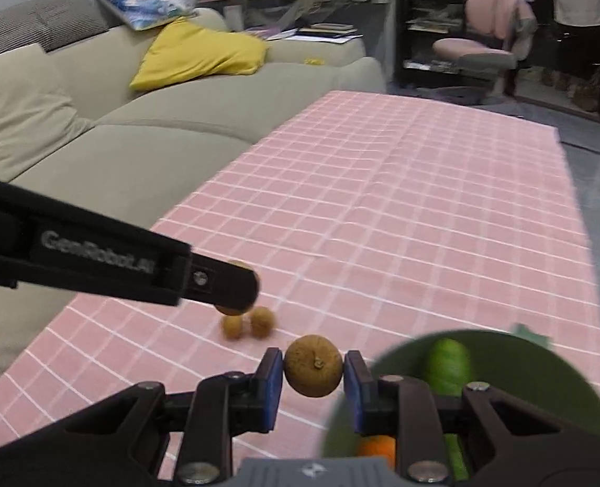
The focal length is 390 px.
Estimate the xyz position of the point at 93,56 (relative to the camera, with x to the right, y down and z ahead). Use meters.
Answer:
(-0.709, -0.651, 1.107)

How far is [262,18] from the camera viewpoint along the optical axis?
185.5cm

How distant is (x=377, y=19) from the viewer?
7.984 feet

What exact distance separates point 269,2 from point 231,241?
1.96 metres

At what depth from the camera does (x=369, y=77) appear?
4.924ft

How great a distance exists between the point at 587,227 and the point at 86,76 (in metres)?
1.83

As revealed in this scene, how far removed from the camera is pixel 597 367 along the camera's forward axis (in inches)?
11.36

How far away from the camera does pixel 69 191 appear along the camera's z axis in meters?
0.66

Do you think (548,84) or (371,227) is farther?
(548,84)

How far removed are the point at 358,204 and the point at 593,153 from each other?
2.05m

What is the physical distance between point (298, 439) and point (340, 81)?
1.22 m

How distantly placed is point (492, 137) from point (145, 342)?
755mm

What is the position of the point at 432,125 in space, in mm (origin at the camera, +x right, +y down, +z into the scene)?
(285, -259, 794)

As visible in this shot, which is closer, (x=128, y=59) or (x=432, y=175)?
(x=432, y=175)

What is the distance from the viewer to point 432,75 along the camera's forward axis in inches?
96.42

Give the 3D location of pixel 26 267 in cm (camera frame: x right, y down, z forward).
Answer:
(-5.9, 0.4, 6.9)

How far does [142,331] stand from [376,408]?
339 millimetres

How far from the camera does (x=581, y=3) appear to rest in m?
2.11

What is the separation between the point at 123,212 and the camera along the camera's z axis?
1.942 feet

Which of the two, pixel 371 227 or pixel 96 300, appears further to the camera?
pixel 371 227

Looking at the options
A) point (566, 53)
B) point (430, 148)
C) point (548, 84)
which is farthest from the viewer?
point (548, 84)

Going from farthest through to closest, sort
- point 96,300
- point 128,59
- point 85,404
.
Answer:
point 128,59 → point 96,300 → point 85,404

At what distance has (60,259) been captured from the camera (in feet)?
0.25
